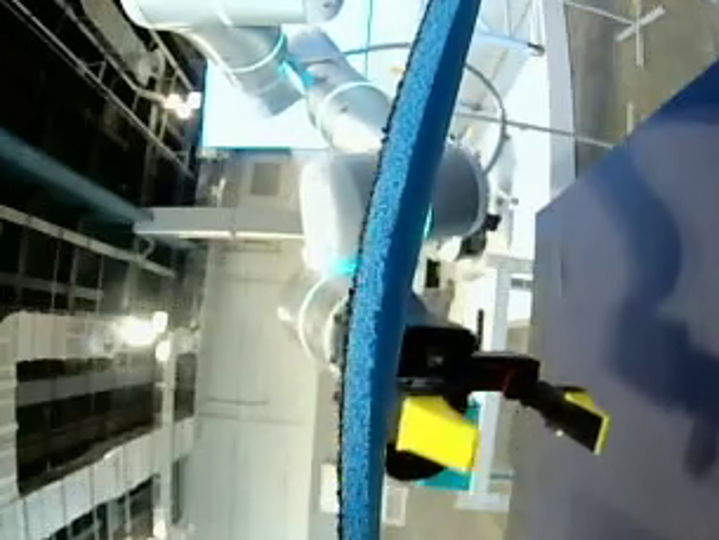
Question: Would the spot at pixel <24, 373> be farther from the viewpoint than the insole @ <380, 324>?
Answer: yes

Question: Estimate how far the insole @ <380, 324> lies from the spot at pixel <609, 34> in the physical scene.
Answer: 2.81 m

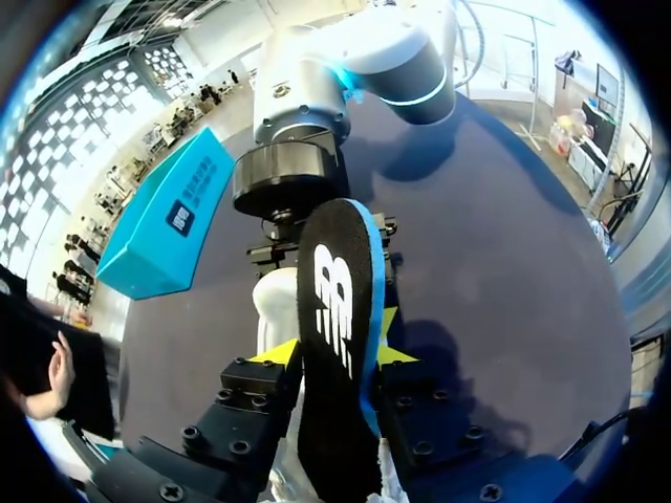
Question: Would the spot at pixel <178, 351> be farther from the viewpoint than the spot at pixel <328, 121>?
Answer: yes

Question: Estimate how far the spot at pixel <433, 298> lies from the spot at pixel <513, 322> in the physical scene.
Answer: 0.09 m

